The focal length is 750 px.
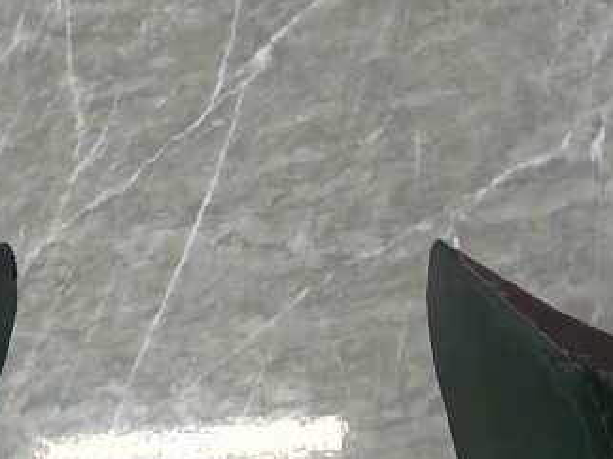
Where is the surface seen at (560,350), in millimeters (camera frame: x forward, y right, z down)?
(94, 31, 14)

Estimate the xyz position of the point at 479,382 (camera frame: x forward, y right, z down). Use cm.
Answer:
(11.8, 2.6, 2.3)

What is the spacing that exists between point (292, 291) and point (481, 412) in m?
0.307

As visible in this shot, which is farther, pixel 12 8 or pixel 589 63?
pixel 12 8

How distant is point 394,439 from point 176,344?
13.4 centimetres

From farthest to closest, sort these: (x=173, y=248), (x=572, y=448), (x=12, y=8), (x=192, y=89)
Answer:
(x=12, y=8)
(x=192, y=89)
(x=173, y=248)
(x=572, y=448)

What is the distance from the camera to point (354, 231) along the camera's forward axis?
0.426 m

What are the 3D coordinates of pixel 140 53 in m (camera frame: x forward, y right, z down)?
(0.528, -0.121, -0.129)

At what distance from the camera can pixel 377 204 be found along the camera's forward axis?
0.428m

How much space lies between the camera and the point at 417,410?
0.380 meters

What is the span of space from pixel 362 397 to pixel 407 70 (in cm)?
19.8

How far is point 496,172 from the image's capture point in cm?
41.5

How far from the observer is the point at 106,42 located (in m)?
0.542

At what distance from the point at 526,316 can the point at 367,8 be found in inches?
16.06

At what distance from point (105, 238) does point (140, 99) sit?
0.346 feet

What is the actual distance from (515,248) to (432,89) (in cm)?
11.1

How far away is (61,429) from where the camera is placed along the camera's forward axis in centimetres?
43.2

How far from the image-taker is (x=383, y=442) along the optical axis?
37.9 centimetres

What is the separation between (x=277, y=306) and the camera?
42.2 cm

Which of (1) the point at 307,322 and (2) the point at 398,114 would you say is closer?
(1) the point at 307,322

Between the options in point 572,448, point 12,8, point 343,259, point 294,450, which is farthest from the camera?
point 12,8

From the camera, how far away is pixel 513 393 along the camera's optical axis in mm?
104

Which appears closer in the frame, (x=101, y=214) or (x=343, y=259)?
(x=343, y=259)
